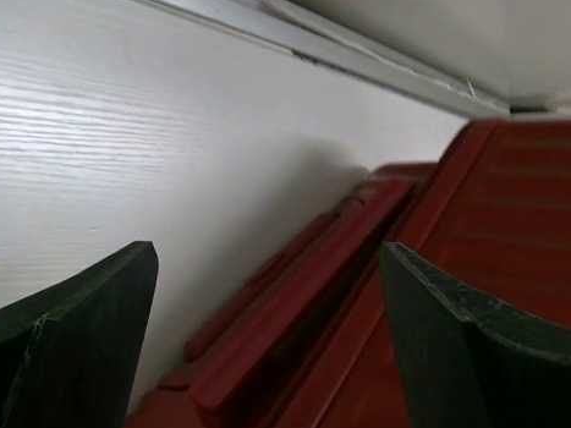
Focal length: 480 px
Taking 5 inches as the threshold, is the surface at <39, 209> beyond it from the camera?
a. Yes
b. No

a

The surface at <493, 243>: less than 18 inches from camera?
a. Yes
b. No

a

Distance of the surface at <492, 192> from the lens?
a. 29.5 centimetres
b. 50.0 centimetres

a

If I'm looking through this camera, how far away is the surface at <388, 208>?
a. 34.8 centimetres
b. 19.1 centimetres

a

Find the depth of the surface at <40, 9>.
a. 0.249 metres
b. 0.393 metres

a

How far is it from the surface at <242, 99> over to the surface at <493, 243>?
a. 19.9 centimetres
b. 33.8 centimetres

a

